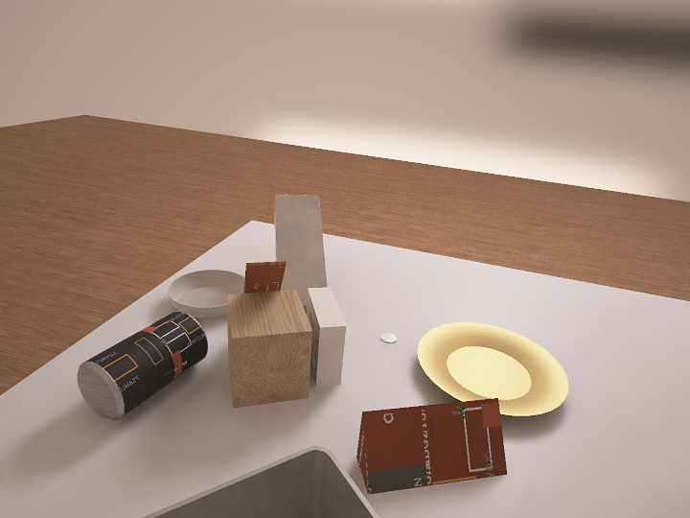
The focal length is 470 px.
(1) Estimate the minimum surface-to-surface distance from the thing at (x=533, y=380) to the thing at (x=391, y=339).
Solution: 0.036 meters
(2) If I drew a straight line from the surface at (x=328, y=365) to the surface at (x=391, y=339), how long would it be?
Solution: 0.136 meters
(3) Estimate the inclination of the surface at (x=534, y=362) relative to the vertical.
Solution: 70°
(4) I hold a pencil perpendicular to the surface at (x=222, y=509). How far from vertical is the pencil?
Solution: 90°
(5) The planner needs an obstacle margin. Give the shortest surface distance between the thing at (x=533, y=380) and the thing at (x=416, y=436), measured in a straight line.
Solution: 0.026 meters
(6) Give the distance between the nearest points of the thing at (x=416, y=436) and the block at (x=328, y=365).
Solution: 0.104 meters
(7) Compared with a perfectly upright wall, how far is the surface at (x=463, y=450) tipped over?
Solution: 36°
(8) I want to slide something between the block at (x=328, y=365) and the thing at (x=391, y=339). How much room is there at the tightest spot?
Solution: 0.075 meters
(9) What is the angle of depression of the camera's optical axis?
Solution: 25°
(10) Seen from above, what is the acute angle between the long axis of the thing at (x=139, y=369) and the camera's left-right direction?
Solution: 62°
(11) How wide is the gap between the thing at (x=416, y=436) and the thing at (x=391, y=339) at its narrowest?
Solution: 0.178 meters
